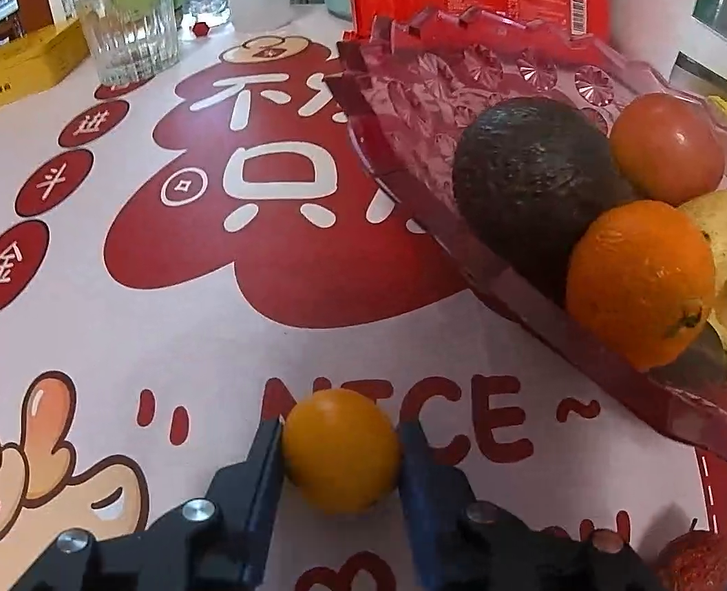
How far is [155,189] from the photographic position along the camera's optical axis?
0.636 ft

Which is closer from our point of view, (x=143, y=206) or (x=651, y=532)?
(x=651, y=532)

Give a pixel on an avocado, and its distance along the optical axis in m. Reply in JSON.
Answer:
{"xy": [532, 180], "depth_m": 0.105}

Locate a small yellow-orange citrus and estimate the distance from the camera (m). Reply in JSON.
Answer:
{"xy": [341, 452], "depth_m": 0.100}

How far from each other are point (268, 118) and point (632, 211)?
21.0cm

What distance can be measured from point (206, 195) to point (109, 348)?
89 millimetres

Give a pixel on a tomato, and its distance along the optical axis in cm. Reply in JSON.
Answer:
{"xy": [668, 149], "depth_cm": 16.4}

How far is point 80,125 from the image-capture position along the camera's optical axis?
0.785 feet

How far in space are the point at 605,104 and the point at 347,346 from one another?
23.0cm

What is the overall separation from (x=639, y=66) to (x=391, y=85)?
0.201 metres

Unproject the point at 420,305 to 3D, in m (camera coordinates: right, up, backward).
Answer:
(0.022, -0.004, -0.161)

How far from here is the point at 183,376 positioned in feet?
0.447

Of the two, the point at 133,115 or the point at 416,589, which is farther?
the point at 133,115

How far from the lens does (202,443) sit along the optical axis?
123mm

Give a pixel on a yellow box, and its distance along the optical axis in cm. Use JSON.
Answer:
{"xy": [12, 73], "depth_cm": 26.4}

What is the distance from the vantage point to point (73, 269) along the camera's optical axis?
6.34 inches

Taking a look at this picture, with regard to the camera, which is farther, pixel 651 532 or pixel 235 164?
pixel 235 164

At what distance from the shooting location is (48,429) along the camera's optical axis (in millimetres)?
117

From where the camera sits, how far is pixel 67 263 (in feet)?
0.535

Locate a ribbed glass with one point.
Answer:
[136,25]

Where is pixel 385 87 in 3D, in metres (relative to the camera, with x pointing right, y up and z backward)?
(0.009, 0.075, -0.141)

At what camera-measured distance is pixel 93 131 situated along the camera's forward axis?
23.2 cm
